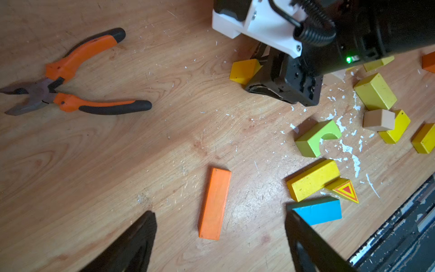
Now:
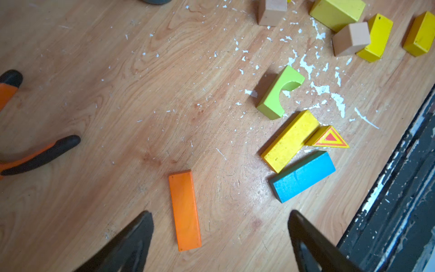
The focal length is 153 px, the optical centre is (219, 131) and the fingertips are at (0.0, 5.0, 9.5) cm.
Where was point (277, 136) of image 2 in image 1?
[304, 171]
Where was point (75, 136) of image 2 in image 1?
[150, 102]
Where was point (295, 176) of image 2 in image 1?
[310, 210]
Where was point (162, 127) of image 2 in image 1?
[218, 125]
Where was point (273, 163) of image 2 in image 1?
[296, 192]
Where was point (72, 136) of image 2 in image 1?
[148, 102]
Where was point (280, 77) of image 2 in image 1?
[324, 127]
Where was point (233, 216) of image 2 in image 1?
[249, 224]
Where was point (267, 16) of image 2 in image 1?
[326, 77]
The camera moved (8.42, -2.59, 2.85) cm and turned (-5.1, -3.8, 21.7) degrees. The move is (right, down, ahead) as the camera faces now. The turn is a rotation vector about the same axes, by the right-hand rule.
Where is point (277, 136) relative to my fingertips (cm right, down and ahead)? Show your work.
Same point in image 1: (304, 171)
Lens distortion: small
Corrected for the turn = (304, 171) rotated by (5.1, 3.8, -21.7) degrees = (323, 121)
Parallax in x = 323 − 277 = 46 px
Pixels from centre = 323 − 219 = 104 px
Depth = (focal length × move right − pixels from centre × move ahead) ÷ parallax = (153 × 8.42 − 104 × 2.85) ÷ 46 = (1288.26 − 296.4) ÷ 46 = 991.86 ÷ 46 = 21.6 cm
Right of the camera = (x − centre x) × depth ÷ focal length = (277 − 219) × 21.6 ÷ 153 = 8.2 cm
Down from the camera = (y − centre y) × depth ÷ focal length = (136 − 131) × 21.6 ÷ 153 = 0.7 cm
Offset = (right, down, depth) − fingertips = (8.2, 0.7, 21.6) − (0.0, 5.0, 9.5) = (8.2, -4.3, 12.1) cm
Would closing now pinch that exact spot? no
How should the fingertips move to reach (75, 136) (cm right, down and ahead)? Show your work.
Same point in image 1: (150, 102)
Lens distortion: small
Corrected for the turn = (150, 102) rotated by (5.1, 3.8, -21.7) degrees = (153, 115)
Parallax in x = 153 − 75 = 78 px
Pixels from centre = 153 − 219 = -66 px
Depth = (focal length × move right − pixels from centre × move ahead) ÷ parallax = (153 × 8.42 − (-66) × 2.85) ÷ 78 = (1288.26 − (-188.1)) ÷ 78 = 1476.36 ÷ 78 = 18.9 cm
Right of the camera ≈ -17.9 cm
Down from the camera ≈ 0.5 cm
Offset = (right, down, depth) − fingertips = (-17.9, 0.5, 18.9) − (0.0, 5.0, 9.5) = (-17.9, -4.5, 9.4) cm
Would closing now pinch that exact spot? no
